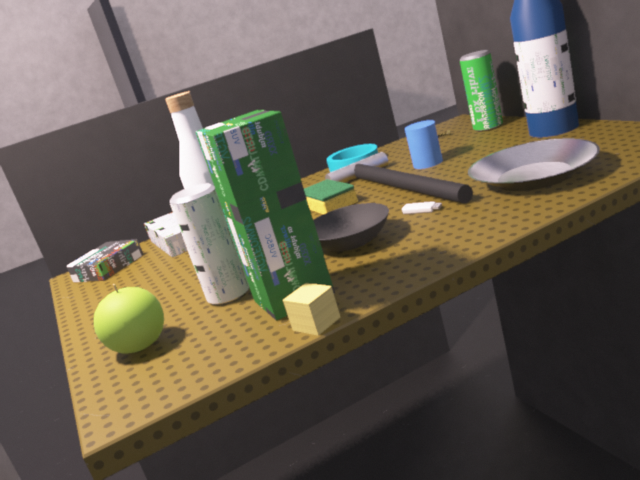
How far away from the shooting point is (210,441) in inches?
60.98

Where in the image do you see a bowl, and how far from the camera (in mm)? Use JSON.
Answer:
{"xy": [350, 224], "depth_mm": 836}

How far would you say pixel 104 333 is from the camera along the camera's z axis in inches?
25.43

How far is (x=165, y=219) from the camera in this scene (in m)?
1.041

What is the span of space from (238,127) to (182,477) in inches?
46.94

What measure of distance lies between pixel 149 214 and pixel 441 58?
13.066 feet

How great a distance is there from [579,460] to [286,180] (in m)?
1.033

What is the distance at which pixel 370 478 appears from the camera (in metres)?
1.432

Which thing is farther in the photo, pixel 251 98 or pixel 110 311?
pixel 251 98

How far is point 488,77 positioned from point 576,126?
181mm

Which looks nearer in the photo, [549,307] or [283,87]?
[549,307]

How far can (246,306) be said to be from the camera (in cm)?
70.8

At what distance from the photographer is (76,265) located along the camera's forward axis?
3.121 feet

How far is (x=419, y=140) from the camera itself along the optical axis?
3.285 feet

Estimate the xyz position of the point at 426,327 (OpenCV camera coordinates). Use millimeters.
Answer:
(298, 245, 1766)

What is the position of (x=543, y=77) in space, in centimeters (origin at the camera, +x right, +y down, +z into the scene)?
(33.8, -24.6, 95.6)

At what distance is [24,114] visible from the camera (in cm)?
391.3

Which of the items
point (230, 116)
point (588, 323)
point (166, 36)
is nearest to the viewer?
point (588, 323)
